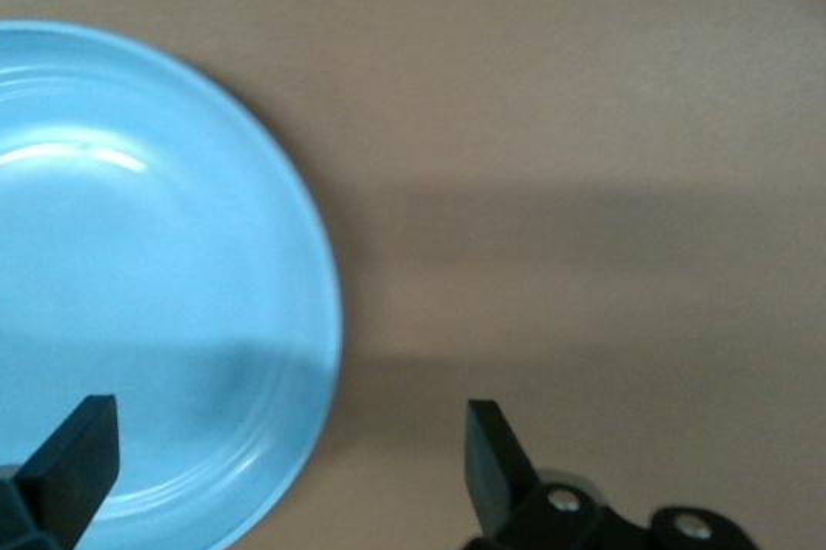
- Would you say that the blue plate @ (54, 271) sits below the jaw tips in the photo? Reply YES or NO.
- NO
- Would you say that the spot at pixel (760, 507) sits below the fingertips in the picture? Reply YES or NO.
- YES
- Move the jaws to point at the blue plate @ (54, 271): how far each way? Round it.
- left 4 inches, then up 1 inch
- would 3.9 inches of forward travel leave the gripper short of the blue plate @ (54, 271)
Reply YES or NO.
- NO
